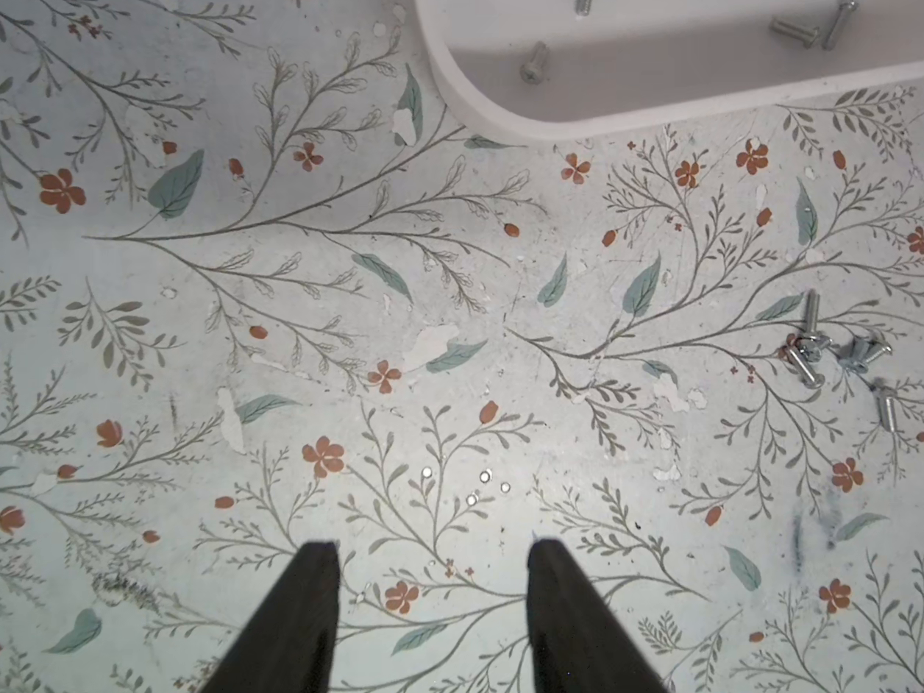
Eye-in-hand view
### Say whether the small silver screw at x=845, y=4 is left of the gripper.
Nope.

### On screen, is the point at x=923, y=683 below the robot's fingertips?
Yep.

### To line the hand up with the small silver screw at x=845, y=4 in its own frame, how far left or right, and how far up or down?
The gripper should go 20.0 cm to the right and 9.5 cm up.

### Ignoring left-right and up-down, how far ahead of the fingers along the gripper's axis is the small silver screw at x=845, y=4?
Still 21.6 cm.

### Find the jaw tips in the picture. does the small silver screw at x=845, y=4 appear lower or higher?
In the picture, the small silver screw at x=845, y=4 appears higher than the jaw tips.

